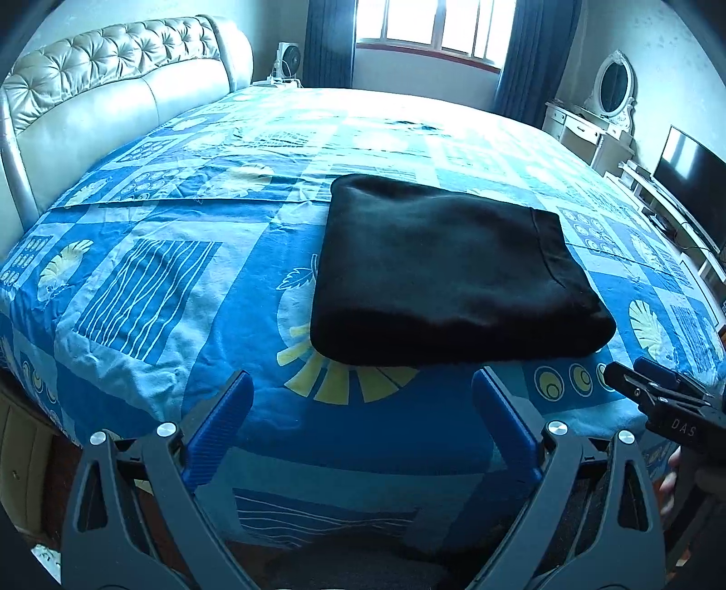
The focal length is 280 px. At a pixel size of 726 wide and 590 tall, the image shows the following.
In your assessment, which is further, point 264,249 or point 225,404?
point 264,249

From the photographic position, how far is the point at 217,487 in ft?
0.458

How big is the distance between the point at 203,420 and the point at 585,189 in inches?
37.35

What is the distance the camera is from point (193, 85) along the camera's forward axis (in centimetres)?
79.7

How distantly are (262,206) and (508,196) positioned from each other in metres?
0.412

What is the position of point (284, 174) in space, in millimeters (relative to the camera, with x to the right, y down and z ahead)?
(-127, -195, 412)

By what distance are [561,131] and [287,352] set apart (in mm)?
3006

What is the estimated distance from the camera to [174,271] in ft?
0.821

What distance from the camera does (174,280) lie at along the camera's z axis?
0.243 meters

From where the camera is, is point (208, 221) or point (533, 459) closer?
point (533, 459)

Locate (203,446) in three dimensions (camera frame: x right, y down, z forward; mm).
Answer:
(-50, 47, 68)

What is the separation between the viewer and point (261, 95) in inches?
41.36

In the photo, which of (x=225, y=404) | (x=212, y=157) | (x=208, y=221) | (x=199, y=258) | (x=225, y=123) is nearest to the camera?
(x=225, y=404)

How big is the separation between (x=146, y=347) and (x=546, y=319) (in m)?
0.341

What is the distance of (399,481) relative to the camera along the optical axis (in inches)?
6.24

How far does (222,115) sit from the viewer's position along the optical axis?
0.762 m

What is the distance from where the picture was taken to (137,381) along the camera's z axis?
6.56 inches

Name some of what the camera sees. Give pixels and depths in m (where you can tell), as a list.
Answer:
- tufted cream headboard (113, 91)
- blue patterned bedspread (159, 290): 0.233 m
- television (689, 181)
- small fan (287, 61): 1.783 m
